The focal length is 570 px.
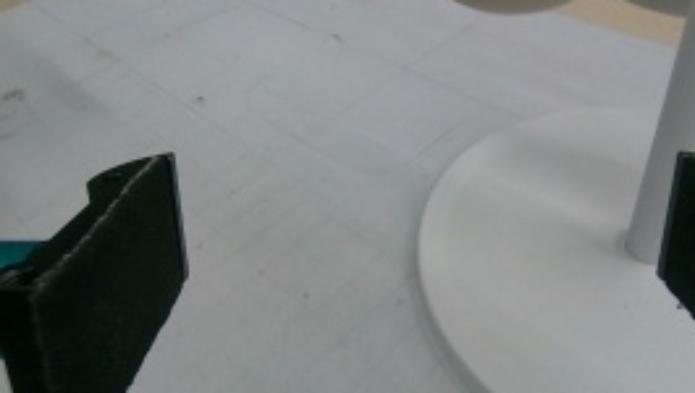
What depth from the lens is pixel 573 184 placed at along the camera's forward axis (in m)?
0.29

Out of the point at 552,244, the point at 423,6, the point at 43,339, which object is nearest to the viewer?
the point at 43,339

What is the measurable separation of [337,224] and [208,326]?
0.270ft

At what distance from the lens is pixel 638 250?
0.819ft

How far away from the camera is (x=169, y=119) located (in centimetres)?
39.3

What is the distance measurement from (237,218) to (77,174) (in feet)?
0.40

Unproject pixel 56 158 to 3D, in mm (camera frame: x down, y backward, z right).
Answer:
(-25, -378, -191)

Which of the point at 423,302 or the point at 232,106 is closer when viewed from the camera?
the point at 423,302

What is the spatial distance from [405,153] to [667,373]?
177 millimetres

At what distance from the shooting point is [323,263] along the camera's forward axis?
28.7cm

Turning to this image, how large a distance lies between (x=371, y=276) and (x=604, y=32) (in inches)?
10.66

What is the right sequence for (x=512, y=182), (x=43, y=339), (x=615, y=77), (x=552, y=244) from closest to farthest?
(x=43, y=339)
(x=552, y=244)
(x=512, y=182)
(x=615, y=77)

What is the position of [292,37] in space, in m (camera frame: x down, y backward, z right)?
(-0.129, -0.455, -0.044)

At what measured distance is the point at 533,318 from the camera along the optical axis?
23.8 cm

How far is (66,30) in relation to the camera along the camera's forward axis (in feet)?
1.69

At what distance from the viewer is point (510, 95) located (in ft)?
1.20

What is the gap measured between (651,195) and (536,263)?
0.06 meters

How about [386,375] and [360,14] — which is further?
[360,14]

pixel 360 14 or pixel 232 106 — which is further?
pixel 360 14

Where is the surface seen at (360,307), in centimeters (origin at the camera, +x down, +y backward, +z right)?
(5.1, -26.7, 0.6)

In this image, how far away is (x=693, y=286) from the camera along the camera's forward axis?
0.09 m

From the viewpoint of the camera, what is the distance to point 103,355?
7.4 cm
